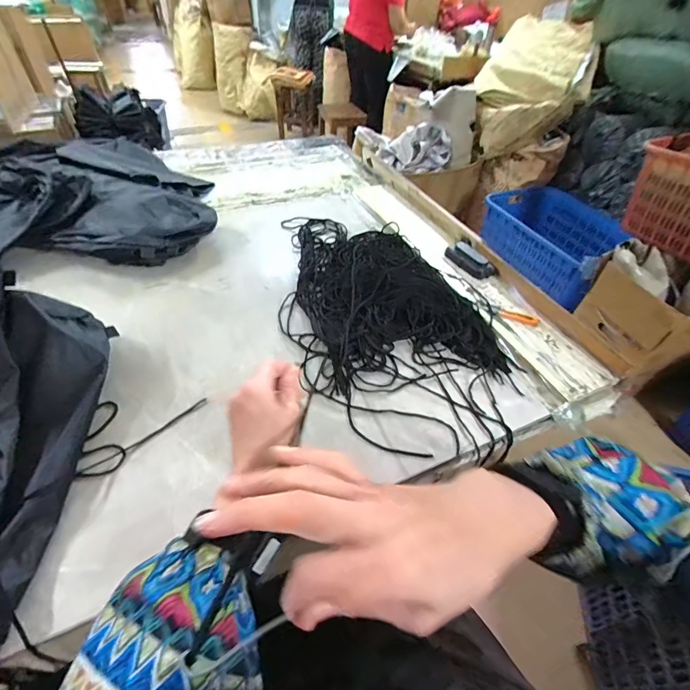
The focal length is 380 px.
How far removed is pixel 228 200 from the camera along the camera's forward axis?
93.7cm

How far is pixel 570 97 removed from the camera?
5.196 feet

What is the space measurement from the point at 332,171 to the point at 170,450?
88.1 cm

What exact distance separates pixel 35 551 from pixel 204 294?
0.433 metres

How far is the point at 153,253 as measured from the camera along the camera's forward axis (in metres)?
0.702

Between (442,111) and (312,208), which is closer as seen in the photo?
(312,208)

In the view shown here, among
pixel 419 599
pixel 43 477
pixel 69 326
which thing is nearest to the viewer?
pixel 419 599

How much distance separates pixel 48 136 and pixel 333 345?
209.7 cm

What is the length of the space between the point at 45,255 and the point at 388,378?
2.397 feet

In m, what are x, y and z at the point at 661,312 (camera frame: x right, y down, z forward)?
(0.927, -0.096, 1.105)

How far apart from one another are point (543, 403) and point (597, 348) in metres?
0.144

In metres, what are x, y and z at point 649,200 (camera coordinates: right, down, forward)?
(1.006, -0.480, 1.247)

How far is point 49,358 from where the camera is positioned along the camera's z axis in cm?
48.9

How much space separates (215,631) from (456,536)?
0.529ft

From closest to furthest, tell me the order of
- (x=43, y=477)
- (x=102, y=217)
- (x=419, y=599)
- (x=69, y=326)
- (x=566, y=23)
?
(x=419, y=599), (x=43, y=477), (x=69, y=326), (x=102, y=217), (x=566, y=23)

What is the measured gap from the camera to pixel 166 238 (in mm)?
711

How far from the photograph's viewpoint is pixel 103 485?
0.446m

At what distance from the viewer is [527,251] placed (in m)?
1.604

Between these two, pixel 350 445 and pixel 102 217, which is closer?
pixel 350 445

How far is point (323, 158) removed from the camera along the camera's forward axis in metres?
1.133

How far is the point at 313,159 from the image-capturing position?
112.9cm

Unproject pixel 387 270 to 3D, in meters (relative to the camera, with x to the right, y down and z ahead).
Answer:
(0.080, -0.141, 0.711)

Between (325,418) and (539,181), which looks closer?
(325,418)
